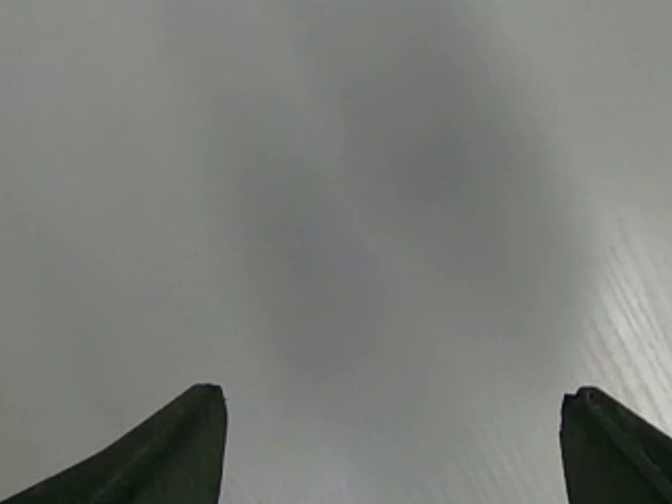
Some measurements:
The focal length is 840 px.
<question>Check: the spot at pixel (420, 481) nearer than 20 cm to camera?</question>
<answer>No</answer>
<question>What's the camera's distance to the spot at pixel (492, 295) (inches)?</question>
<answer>12.6 in</answer>
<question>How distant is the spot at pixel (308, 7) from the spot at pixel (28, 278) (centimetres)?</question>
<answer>16.3 cm</answer>
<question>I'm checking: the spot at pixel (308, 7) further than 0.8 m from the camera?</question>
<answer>No</answer>
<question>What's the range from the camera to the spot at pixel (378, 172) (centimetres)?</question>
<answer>32.8 cm</answer>
